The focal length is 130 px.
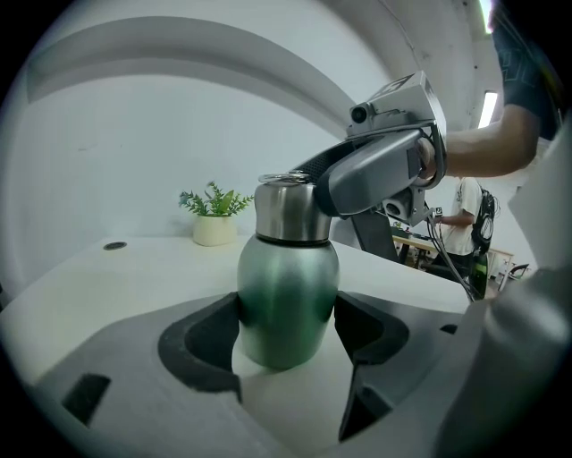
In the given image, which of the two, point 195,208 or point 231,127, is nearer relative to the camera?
point 195,208

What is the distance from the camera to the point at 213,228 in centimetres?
32.5

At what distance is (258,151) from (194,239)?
382 mm

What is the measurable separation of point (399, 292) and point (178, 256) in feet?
1.492

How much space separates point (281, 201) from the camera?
2.54 inches

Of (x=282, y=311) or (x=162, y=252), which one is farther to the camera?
(x=162, y=252)

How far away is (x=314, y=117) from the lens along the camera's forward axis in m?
0.573

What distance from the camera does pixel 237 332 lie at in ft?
0.241

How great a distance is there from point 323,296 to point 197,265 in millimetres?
249

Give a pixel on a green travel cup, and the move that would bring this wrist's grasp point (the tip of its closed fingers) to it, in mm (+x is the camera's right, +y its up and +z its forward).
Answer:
(289, 294), offset (-7, 20, -47)

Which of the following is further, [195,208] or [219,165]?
[219,165]

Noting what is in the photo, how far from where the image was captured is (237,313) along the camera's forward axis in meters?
0.076

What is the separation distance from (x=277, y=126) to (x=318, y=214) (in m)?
0.593

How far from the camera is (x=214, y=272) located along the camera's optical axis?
215 mm

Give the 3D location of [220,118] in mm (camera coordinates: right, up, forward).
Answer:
(-231, 382, 365)

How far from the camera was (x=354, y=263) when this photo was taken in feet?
1.067

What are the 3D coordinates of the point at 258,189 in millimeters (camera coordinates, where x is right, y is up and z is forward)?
(-15, 21, 72)

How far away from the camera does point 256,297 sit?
0.067 meters
